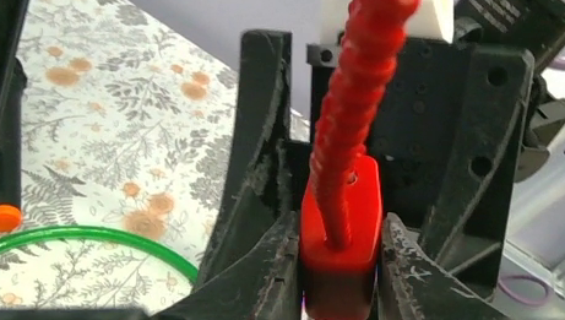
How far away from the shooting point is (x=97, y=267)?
0.562 meters

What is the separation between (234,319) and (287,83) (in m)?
0.156

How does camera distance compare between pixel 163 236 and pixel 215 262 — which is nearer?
pixel 215 262

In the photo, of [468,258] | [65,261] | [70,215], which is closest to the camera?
[468,258]

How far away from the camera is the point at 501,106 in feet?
0.580

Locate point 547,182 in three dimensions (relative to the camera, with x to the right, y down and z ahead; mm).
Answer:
(273, 23, 514)

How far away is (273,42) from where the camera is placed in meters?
0.224

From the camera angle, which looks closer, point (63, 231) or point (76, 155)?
point (63, 231)

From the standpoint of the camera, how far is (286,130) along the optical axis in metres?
0.223

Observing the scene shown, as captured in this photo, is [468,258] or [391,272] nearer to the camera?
[391,272]

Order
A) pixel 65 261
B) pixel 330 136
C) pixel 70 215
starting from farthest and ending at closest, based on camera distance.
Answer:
pixel 70 215 > pixel 65 261 > pixel 330 136

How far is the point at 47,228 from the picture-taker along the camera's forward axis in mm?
566

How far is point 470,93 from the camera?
0.183 m

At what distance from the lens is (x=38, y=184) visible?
609mm

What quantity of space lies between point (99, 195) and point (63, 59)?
0.250 metres

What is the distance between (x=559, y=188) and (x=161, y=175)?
468 millimetres

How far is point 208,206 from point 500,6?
491mm

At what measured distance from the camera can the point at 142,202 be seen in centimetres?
64.4

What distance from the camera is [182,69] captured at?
86.5 cm

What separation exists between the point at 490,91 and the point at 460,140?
0.020 meters

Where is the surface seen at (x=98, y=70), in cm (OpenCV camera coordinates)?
(-25.8, -12.7, 78.4)

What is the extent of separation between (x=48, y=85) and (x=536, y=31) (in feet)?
2.115

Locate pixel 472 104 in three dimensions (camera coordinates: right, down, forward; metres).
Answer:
(0.068, -0.020, 0.182)
